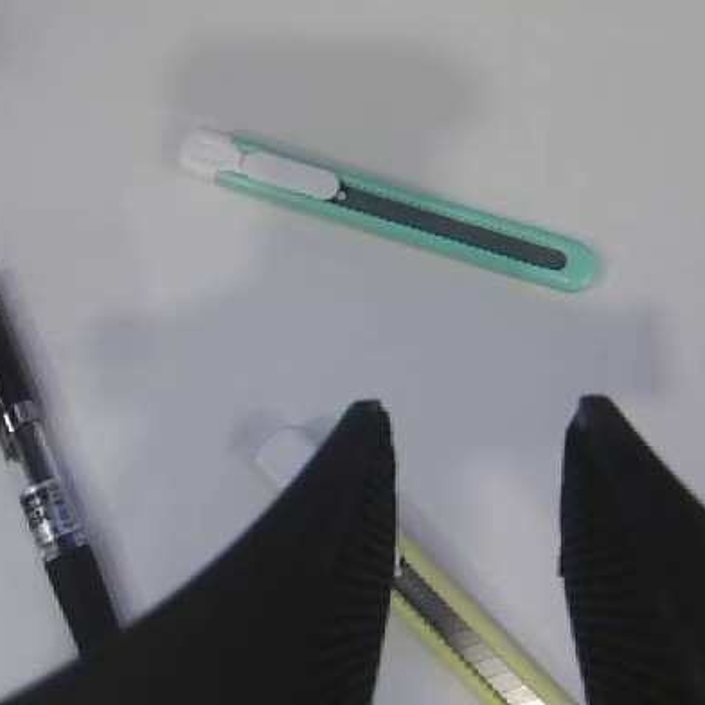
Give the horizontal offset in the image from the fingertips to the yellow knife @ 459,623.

3 millimetres left to line up with the yellow knife @ 459,623.

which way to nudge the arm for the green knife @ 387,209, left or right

left

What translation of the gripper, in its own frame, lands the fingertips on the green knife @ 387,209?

The TCP reaches the green knife @ 387,209 after a tool-frame translation of 23 millimetres left, 27 millimetres down and 143 millimetres forward.

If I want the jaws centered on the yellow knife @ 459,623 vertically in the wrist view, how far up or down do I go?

That's 113 millimetres down, gripper frame.

